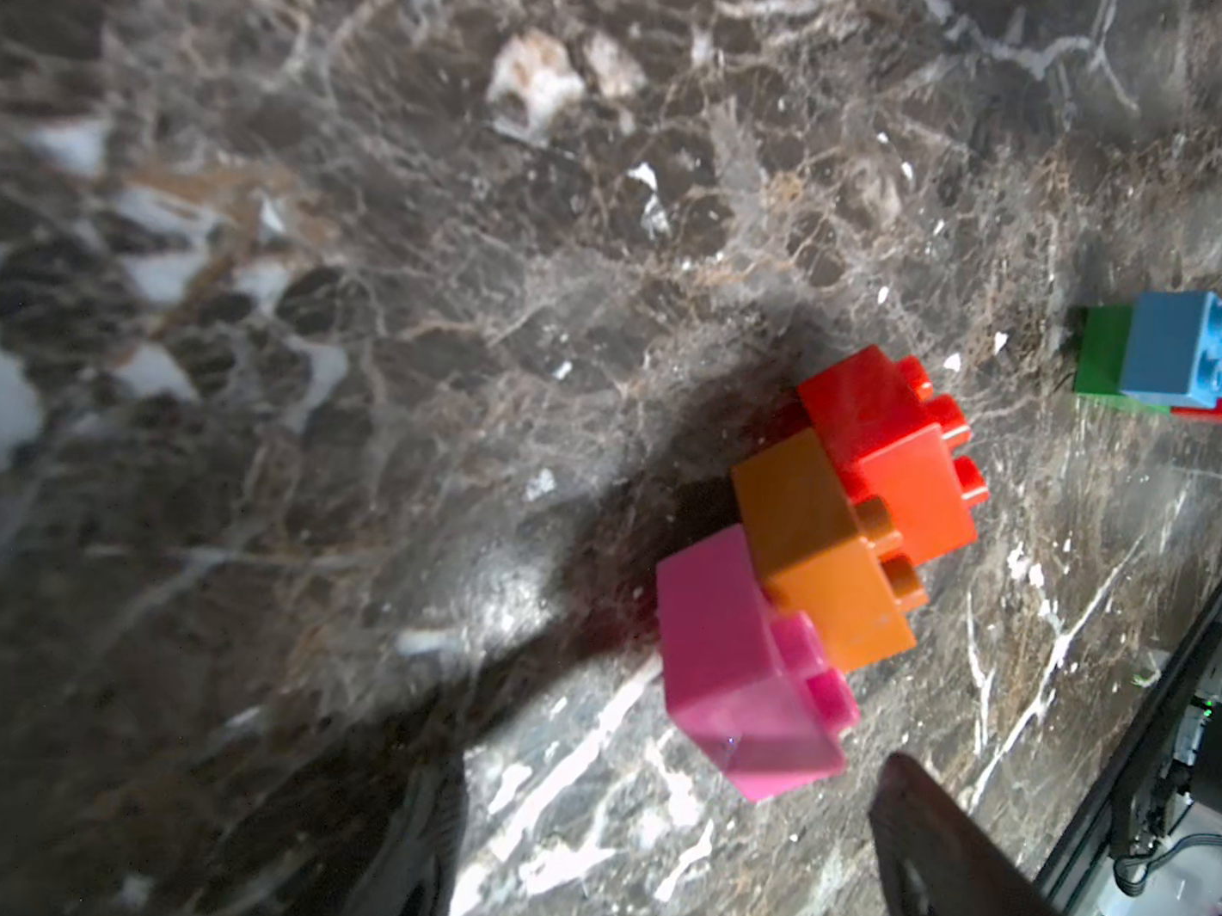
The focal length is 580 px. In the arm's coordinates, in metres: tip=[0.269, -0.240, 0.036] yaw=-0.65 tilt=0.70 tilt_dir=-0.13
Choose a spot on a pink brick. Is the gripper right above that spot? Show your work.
Pink brick: pixel (739, 694)
Going straight down, the gripper lands at: (592, 717)
Error right in the image ~ 0.007 m
Error up in the image ~ 0.017 m
Image right, in the arm's axes = (cos(yaw), sin(yaw)) = (cos(-0.65), sin(-0.65)) = (0.796, -0.605)
Image up, in the arm's axes = (-sin(yaw), cos(yaw)) = (0.605, 0.796)
Move = error right * image right + error up * image up = 0.007 * (0.796, -0.605) + 0.017 * (0.605, 0.796) = (0.016, 0.009) m
Goal = tip + move = (0.269, -0.240) + (0.016, 0.009) = (0.285, -0.231) m
Distance to move = sqrt(0.016**2 + 0.009**2) = 0.018 m
Lined up (within 0.02 m)? 0.018 < 0.02, so yes
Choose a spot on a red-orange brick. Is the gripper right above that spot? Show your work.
Red-orange brick: pixel (892, 451)
Going straight down, the gripper lands at: (592, 717)
Error right in the image ~ 0.044 m
Error up in the image ~ 0.050 m
Image right, in the arm's axes = (cos(yaw), sin(yaw)) = (cos(-0.65), sin(-0.65)) = (0.796, -0.605)
Image up, in the arm's axes = (-sin(yaw), cos(yaw)) = (0.605, 0.796)
Move = error right * image right + error up * image up = 0.044 * (0.796, -0.605) + 0.050 * (0.605, 0.796) = (0.065, 0.013) m
Goal = tip + move = (0.269, -0.240) + (0.065, 0.013) = (0.334, -0.227) m
Distance to move = sqrt(0.065**2 + 0.013**2) = 0.066 m
Lined up (within 0.02 m)? 0.066 >= 0.02, so no
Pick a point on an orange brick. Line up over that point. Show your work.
Orange brick: pixel (820, 568)
Going straight down, the gripper lands at: (592, 717)
Error right in the image ~ 0.024 m
Error up in the image ~ 0.032 m
Image right, in the arm's axes = (cos(yaw), sin(yaw)) = (cos(-0.65), sin(-0.65)) = (0.796, -0.605)
Image up, in the arm's axes = (-sin(yaw), cos(yaw)) = (0.605, 0.796)
Move = error right * image right + error up * image up = 0.024 * (0.796, -0.605) + 0.032 * (0.605, 0.796) = (0.038, 0.011) m
Goal = tip + move = (0.269, -0.240) + (0.038, 0.011) = (0.307, -0.229) m
Distance to move = sqrt(0.038**2 + 0.011**2) = 0.040 m
Lined up to begin with (within 0.02 m)? 0.040 >= 0.02, so no
